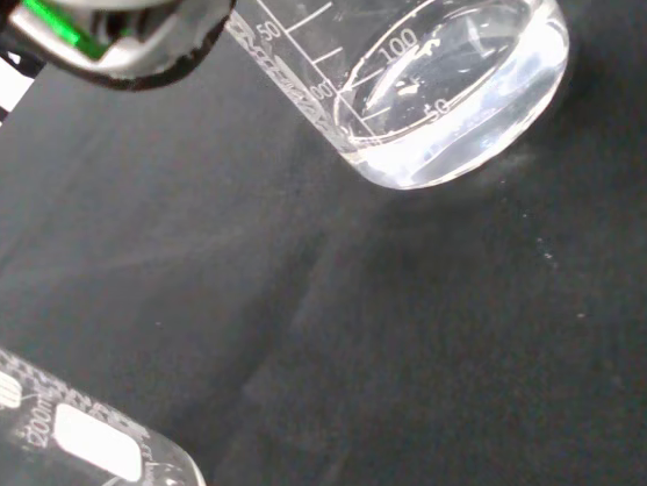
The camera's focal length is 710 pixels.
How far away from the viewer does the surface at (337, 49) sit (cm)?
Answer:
15.1cm.
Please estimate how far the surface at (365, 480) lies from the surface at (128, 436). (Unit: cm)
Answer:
4.9cm.
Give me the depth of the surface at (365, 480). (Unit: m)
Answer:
0.132m.
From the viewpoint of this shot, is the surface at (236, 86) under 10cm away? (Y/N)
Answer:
N.
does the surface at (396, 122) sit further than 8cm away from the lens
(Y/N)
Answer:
Y.
